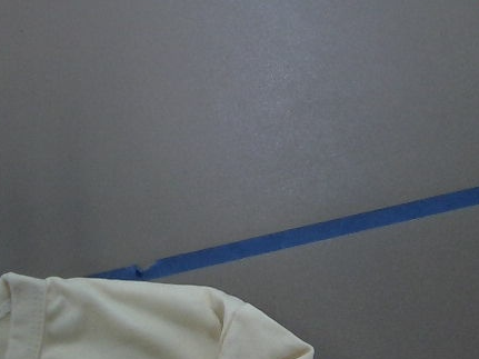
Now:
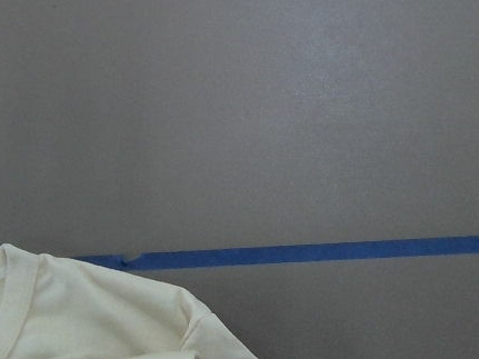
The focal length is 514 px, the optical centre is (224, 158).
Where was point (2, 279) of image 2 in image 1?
[7, 313]
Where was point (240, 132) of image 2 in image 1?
[237, 122]
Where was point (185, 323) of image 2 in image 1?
[218, 323]
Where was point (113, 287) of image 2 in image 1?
[133, 299]
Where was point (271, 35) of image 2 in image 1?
[249, 26]
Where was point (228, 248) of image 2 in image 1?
[247, 238]
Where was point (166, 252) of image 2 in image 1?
[182, 254]
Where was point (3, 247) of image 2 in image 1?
[5, 277]
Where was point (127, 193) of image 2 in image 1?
[130, 201]
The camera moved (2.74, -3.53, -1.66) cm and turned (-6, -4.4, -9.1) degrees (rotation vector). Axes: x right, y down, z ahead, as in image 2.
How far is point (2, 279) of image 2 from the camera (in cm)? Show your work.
Match in image 1: (7, 313)
Lens distortion: small
With the camera's turn undone = (7, 313) rotated by (6, 4.4, 9.1) degrees = (40, 221)
Shift in y = 221 - 279 = -58 px
Pixels from centre = 221 - 158 = 63 px
Depth = (focal length · move down - pixels from centre · move ahead) / shift = (514 · (-3.53) - 63 · (-1.66)) / (-58) = (-1814.42 - (-104.58)) / (-58) = -1709.84 / (-58) = 29.5 cm
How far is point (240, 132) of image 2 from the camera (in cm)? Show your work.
Match in image 1: (237, 122)
Lens distortion: small
With the camera's turn undone = (237, 122) rotated by (6, 4.4, 9.1) degrees = (287, 73)
Shift in y = 73 - 132 = -59 px
Pixels from centre = 73 - 158 = -85 px
Depth = (focal length · move down - pixels from centre · move ahead) / shift = (514 · (-3.53) - (-85) · (-1.66)) / (-59) = (-1814.42 - 141.1) / (-59) = -1955.52 / (-59) = 33.1 cm
